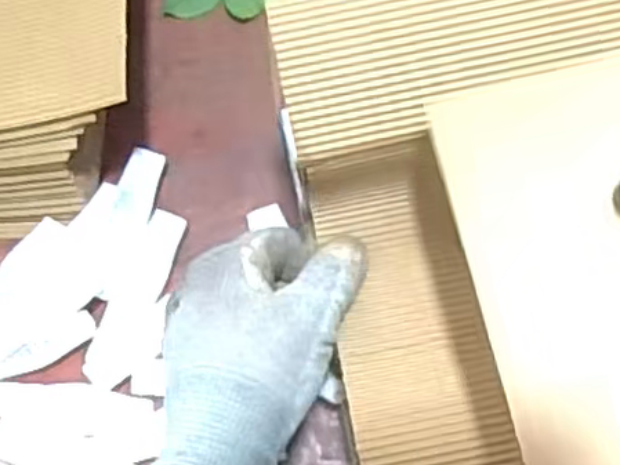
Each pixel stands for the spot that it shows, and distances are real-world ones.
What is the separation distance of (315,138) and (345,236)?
6.3cm

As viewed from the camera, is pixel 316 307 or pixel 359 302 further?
pixel 359 302

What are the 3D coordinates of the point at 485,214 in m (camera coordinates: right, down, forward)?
(0.060, -0.006, 0.300)

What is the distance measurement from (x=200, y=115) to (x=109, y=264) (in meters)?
0.114

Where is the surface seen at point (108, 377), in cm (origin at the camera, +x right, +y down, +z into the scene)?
(-11.0, 7.8, 48.2)

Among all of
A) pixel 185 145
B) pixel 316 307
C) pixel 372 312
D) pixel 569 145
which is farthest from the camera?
pixel 185 145

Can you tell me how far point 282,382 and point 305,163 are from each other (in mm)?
85

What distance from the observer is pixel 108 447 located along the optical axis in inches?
18.66

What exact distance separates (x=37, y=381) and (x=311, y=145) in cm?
24.3

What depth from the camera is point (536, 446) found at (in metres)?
0.288

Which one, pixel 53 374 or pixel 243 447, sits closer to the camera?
pixel 243 447

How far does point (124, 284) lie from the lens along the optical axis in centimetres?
50.1

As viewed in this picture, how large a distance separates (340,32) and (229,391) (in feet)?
0.479

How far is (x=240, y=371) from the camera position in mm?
335

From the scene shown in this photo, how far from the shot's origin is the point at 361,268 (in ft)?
1.251

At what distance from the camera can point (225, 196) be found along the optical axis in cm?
53.0

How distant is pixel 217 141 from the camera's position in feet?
1.787

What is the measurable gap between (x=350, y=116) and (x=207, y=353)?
0.359 ft

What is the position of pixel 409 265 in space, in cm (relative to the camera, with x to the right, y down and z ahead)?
(4.4, 1.4, 38.9)

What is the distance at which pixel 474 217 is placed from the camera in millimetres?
300

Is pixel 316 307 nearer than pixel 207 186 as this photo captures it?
Yes

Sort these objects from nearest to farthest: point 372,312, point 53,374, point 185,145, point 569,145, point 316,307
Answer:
point 569,145
point 316,307
point 372,312
point 53,374
point 185,145

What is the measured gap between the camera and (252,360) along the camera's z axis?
337mm
